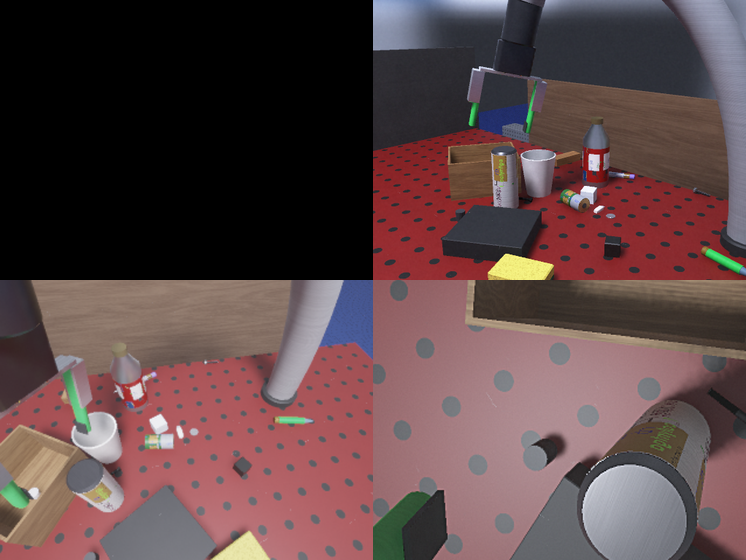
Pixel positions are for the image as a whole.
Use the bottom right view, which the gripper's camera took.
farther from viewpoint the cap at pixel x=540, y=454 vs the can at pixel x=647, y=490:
the cap
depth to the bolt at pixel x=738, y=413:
27.9 cm
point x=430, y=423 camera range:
38.3 cm
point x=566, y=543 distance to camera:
32.1 cm
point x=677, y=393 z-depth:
29.9 cm
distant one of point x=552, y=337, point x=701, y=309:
point x=552, y=337
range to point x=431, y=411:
38.0 cm
